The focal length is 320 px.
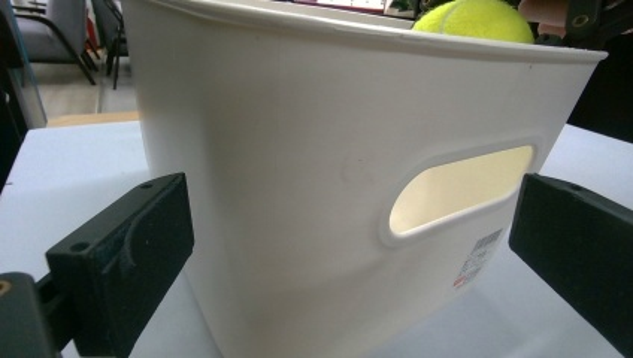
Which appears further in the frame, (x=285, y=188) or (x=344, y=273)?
(x=344, y=273)

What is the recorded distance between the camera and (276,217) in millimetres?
90

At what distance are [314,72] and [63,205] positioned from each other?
0.27m

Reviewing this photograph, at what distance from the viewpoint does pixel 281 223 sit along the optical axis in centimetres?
9.2

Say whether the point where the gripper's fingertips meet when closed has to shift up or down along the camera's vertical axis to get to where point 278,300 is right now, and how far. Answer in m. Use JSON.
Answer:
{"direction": "down", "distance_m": 0.034}

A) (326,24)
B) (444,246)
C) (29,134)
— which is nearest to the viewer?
(326,24)

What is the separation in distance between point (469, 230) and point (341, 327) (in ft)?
0.25

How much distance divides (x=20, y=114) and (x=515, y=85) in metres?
1.10

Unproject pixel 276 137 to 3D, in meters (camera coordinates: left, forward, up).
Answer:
(0.009, 0.079, 0.010)

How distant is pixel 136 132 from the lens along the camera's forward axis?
37.4 centimetres

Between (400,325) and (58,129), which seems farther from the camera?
(58,129)

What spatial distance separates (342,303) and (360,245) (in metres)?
0.03

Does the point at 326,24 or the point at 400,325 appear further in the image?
the point at 400,325

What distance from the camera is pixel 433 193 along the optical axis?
0.23 metres

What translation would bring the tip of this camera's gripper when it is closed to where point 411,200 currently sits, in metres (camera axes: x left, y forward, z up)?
(-0.063, 0.134, -0.010)

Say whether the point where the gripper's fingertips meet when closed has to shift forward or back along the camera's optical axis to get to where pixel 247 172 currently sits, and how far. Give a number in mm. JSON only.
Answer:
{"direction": "back", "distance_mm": 27}

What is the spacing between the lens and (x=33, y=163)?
295 mm

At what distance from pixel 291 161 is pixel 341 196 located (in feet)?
0.07

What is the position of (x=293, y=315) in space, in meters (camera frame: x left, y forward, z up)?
(0.008, 0.114, -0.048)

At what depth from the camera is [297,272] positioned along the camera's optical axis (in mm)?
103

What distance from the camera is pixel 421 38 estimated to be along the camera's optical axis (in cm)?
7.5

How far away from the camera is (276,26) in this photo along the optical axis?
6.1 centimetres

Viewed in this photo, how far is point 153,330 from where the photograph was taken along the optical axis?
0.549 feet

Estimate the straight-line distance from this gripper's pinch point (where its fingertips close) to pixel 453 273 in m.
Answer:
0.10

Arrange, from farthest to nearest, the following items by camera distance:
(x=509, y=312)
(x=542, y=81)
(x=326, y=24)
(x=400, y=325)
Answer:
(x=509, y=312)
(x=400, y=325)
(x=542, y=81)
(x=326, y=24)

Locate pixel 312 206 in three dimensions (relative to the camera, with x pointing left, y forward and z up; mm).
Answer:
(1, 91, -8)

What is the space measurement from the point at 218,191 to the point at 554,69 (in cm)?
12.0
